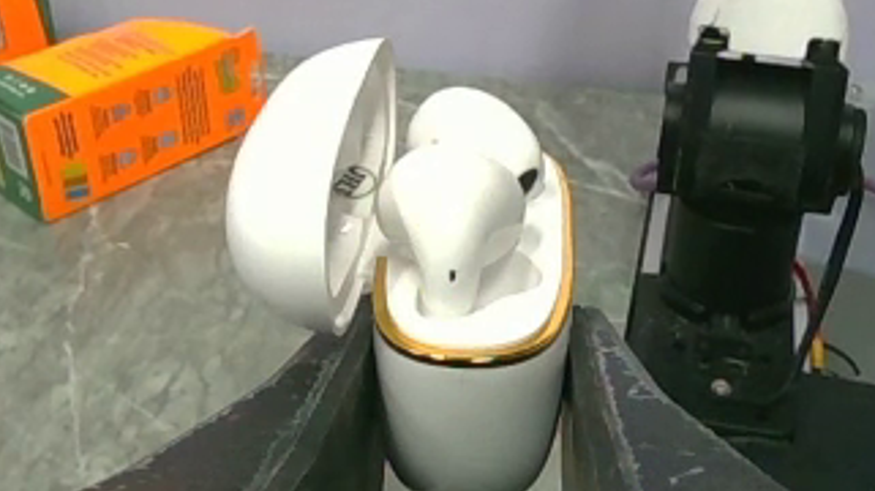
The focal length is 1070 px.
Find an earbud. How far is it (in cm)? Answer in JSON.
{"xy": [453, 203], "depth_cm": 11.6}
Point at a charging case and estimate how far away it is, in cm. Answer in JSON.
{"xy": [470, 383], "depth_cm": 11.2}
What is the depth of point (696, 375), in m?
0.491
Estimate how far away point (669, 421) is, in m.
0.100
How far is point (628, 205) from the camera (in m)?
0.640
